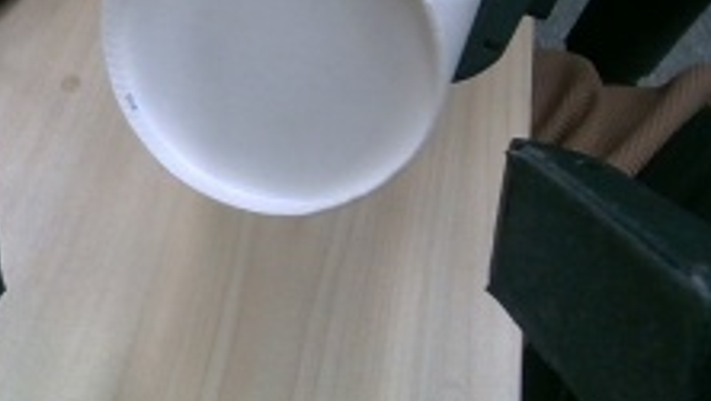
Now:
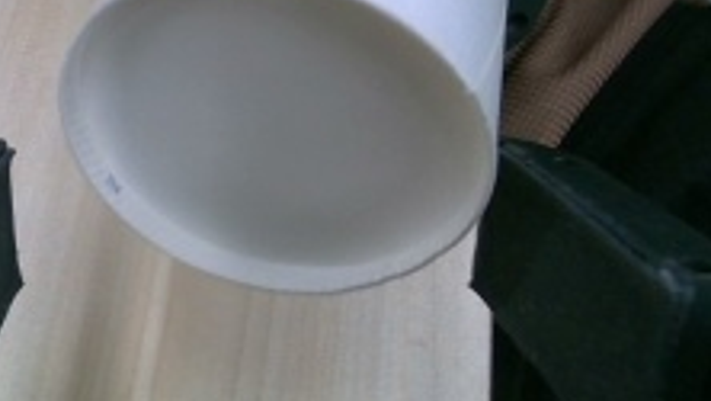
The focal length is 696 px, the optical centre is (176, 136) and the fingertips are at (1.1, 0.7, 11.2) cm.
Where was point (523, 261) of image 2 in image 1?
[544, 265]
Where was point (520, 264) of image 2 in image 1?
[541, 268]
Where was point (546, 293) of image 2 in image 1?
[568, 298]
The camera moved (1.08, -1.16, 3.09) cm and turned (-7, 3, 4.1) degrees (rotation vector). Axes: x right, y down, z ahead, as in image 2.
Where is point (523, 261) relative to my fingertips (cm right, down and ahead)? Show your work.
In image 1: (544, 265)
Lens distortion: small
Corrected for the turn = (544, 265) rotated by (7, -3, -4.1) degrees = (499, 152)
Parallax in y = 152 - 261 = -109 px
Pixels from centre = 152 - 136 = 16 px
Depth = (focal length * move down - pixels from centre * move ahead) / parallax = (696 * (-1.16) - 16 * 3.09) / (-109) = (-807.36 - 49.44) / (-109) = -856.8 / (-109) = 7.9 cm
Right of the camera = (x - centre x) * depth / focal length = (523 - 176) * 7.9 / 696 = 3.9 cm
Down from the camera = (y - centre y) * depth / focal length = (261 - 136) * 7.9 / 696 = 1.4 cm
From the fingertips = (right, down, depth) - fingertips = (3.9, 1.4, 7.9) - (1.1, 0.7, 11.2) = (2.8, 0.7, -3.3) cm
Would the fingertips close on that exact spot? maybe
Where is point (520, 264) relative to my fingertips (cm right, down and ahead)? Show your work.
In image 1: (541, 268)
Lens distortion: small
Corrected for the turn = (541, 268) rotated by (7, -3, -4.1) degrees = (496, 155)
Parallax in y = 155 - 264 = -109 px
Pixels from centre = 155 - 136 = 19 px
Depth = (focal length * move down - pixels from centre * move ahead) / parallax = (696 * (-1.16) - 19 * 3.09) / (-109) = (-807.36 - 58.71) / (-109) = -866.07 / (-109) = 7.9 cm
Right of the camera = (x - centre x) * depth / focal length = (520 - 176) * 7.9 / 696 = 3.9 cm
Down from the camera = (y - centre y) * depth / focal length = (264 - 136) * 7.9 / 696 = 1.5 cm
From the fingertips = (right, down, depth) - fingertips = (3.9, 1.5, 7.9) - (1.1, 0.7, 11.2) = (2.8, 0.8, -3.3) cm
Would the fingertips close on that exact spot? maybe
